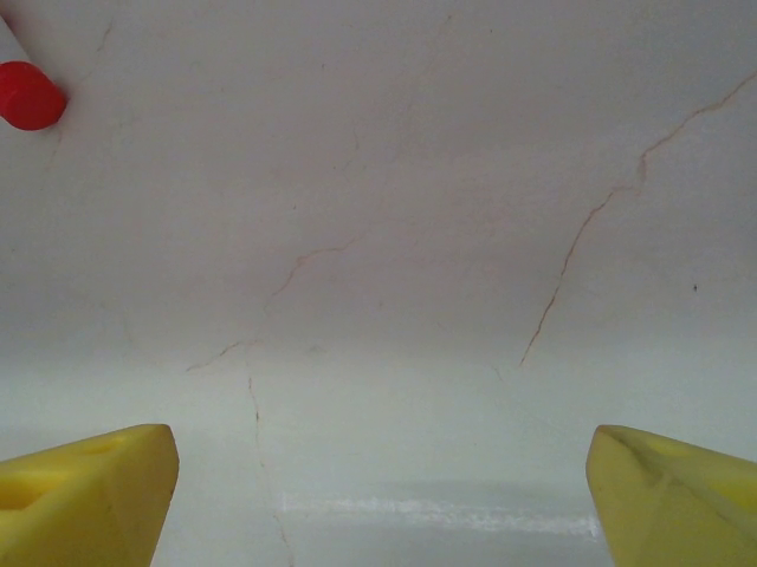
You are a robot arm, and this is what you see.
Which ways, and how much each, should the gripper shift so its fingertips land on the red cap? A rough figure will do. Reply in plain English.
Move 7 inches left, 2 inches up and 7 inches forward.
